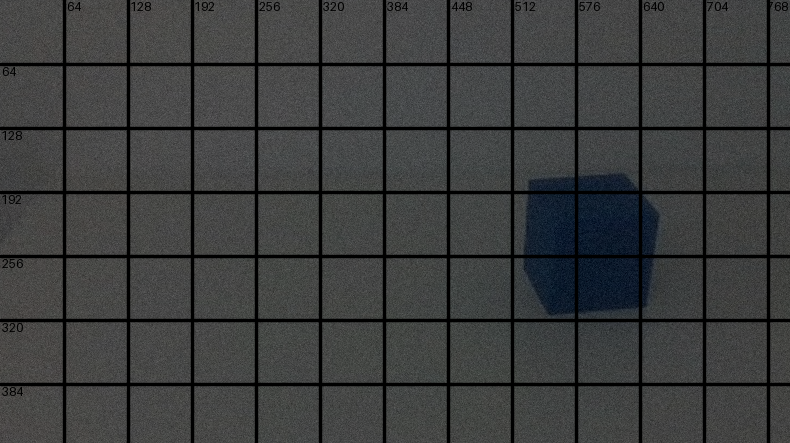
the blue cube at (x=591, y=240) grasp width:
0.06m
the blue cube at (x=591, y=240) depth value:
0.46m
